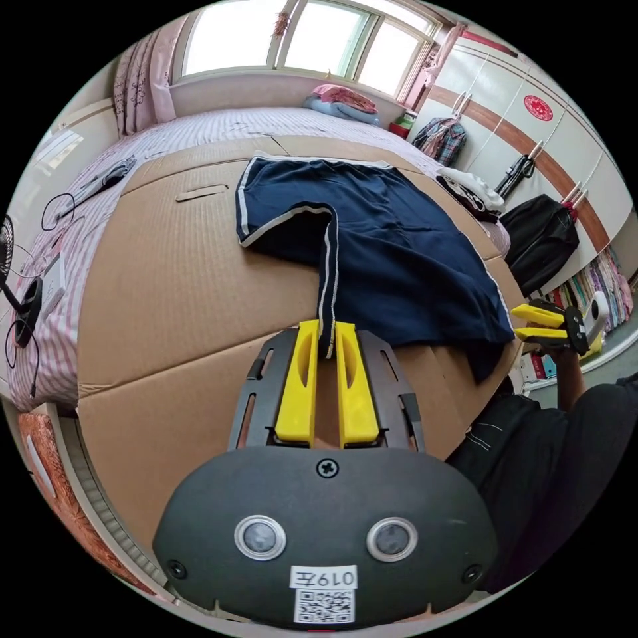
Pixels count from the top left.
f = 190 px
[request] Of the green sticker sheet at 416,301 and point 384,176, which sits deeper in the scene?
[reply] no green sticker sheet in view
[request] distance between the cardboard sheet at 179,280 and point 353,176? No need to be exact. Don't use digits.
[reply] four hundred sixty-four millimetres
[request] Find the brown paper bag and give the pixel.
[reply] no brown paper bag in view
[request] What's the camera depth reading for point 288,302? No need to be exact. Don't use digits.
[reply] two hundred thirty millimetres
